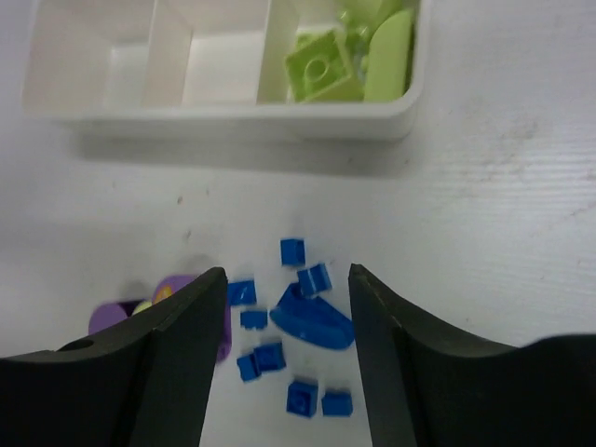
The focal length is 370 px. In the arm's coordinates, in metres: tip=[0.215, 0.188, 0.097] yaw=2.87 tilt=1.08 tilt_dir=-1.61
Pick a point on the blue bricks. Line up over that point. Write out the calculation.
Blue bricks: at (312, 321)
Going straight down, the gripper lands at: (342, 276)
Gap right in the picture ≈ -0.011 m
Gap up in the picture ≈ -0.024 m
Picture right, in the arm's axes = (cos(yaw), sin(yaw)) = (cos(2.87), sin(2.87)) = (-0.963, 0.268)
Picture up, in the arm's axes = (-sin(yaw), cos(yaw)) = (-0.268, -0.963)
Move = gap right × picture right + gap up × picture up = -0.011 × (-0.963, 0.268) + (-0.024) × (-0.268, -0.963) = (0.017, 0.020) m
Target = tip + move = (0.215, 0.188) + (0.017, 0.020) = (0.232, 0.208) m
Distance to move = √(0.017² + 0.020²) = 0.026 m
Lined up to begin with (within 0.02 m)? 0.026 ≥ 0.02, so no
